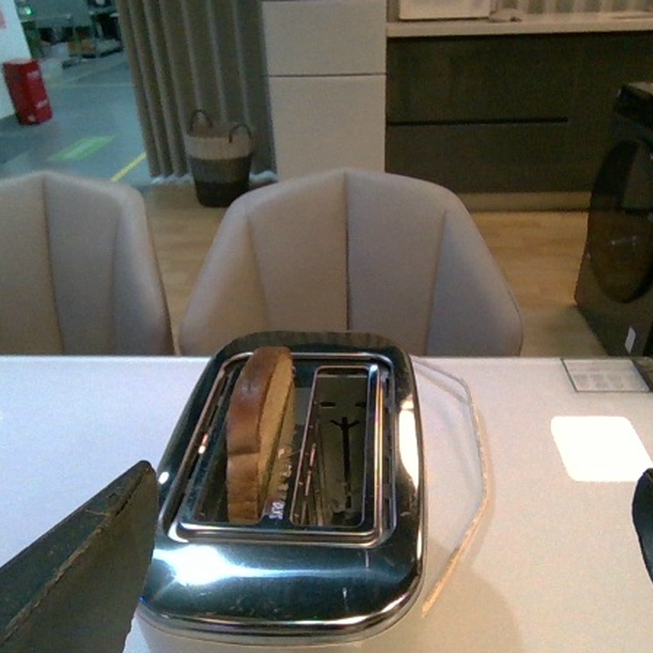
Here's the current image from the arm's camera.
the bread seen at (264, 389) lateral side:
Left
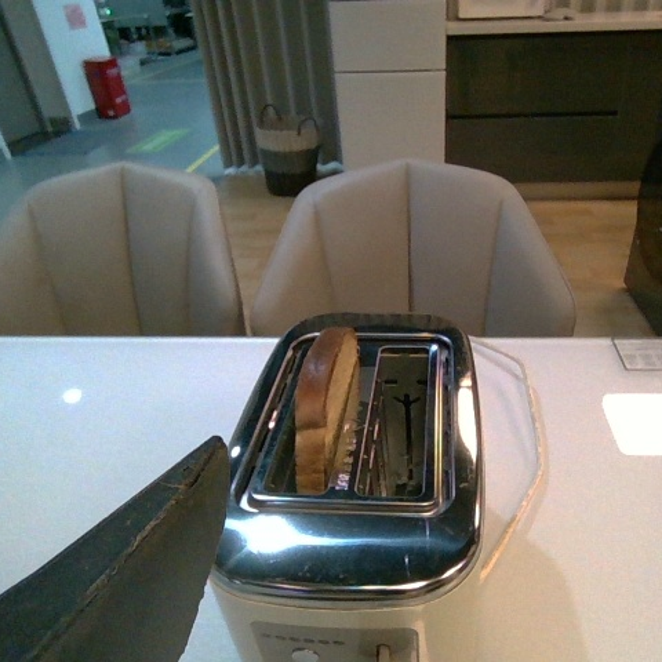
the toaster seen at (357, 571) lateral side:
Left
